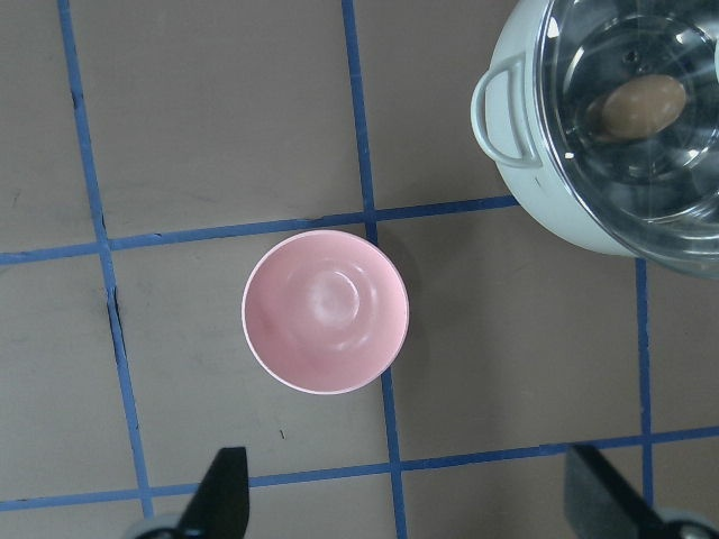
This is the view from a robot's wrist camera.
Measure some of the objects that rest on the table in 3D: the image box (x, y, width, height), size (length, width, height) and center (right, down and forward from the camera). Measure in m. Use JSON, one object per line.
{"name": "pink bowl", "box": [242, 230, 167, 164], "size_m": [0.131, 0.130, 0.051], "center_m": [-0.028, 0.032, 0.444]}

